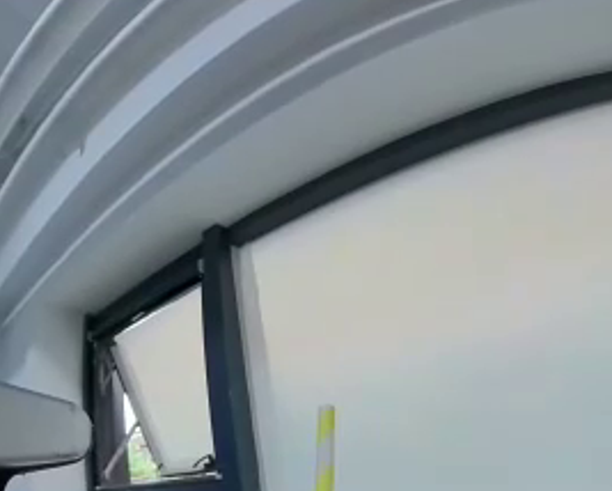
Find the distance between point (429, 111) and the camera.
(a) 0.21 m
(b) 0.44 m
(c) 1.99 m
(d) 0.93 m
(d) 0.93 m

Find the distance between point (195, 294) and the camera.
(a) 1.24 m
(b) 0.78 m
(a) 1.24 m

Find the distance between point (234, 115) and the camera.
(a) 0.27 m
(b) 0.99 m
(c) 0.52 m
(b) 0.99 m

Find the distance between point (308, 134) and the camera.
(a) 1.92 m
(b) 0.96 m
(b) 0.96 m

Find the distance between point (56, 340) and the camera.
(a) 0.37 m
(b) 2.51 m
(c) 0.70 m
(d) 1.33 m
(d) 1.33 m

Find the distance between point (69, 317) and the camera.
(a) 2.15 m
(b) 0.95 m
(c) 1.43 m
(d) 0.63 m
(c) 1.43 m

